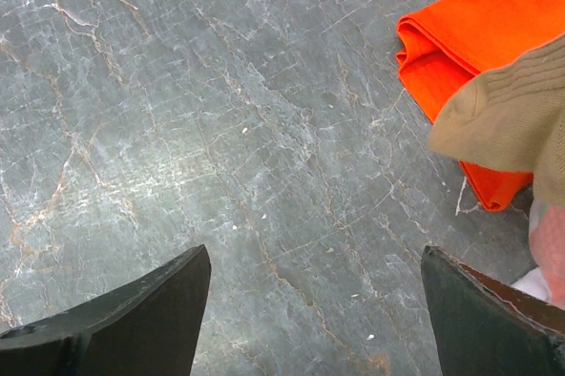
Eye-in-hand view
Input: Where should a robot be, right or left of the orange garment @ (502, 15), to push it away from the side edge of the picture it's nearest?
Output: right
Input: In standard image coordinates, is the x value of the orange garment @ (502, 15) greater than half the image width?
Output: yes
